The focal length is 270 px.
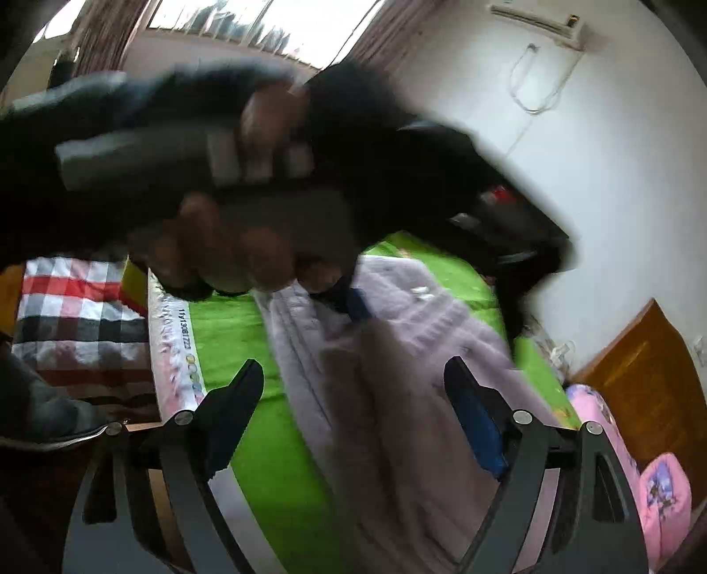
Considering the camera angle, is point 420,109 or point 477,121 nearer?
point 477,121

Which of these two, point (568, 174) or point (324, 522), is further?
point (568, 174)

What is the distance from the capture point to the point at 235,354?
0.186m

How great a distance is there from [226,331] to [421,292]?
0.175 m

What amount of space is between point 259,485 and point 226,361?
0.091 meters

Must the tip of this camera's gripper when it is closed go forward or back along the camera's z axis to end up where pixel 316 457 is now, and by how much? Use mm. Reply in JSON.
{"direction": "forward", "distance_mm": 24}

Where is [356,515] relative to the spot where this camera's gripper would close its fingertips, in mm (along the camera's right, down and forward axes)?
(-1, 102, 0)

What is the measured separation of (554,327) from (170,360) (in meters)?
1.674

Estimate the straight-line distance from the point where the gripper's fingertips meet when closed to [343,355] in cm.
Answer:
4.6

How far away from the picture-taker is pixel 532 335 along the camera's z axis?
1132mm

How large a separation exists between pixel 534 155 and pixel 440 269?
1429 millimetres

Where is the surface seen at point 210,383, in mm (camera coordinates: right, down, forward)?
(-100, 60, 159)

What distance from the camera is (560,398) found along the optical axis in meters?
0.400

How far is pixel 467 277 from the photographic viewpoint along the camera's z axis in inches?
21.14

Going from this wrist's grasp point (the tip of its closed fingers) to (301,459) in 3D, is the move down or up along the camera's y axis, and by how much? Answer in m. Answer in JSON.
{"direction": "down", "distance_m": 0.073}

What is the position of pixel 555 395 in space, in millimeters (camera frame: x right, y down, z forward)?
(382, 196, 397)

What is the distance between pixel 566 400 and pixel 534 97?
180.1 cm

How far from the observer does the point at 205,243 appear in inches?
2.65

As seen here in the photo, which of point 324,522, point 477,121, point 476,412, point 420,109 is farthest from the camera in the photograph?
point 420,109

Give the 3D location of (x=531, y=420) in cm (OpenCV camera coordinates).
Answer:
(5.5, 4.0, 6.6)

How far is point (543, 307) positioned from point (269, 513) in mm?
1635

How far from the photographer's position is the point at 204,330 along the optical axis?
0.185 metres

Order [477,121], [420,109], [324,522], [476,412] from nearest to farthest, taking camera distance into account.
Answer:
[476,412] < [324,522] < [477,121] < [420,109]

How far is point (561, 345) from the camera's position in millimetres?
1115

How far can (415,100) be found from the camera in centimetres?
179.9

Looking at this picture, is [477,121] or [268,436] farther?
[477,121]

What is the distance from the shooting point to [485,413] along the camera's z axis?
78 millimetres
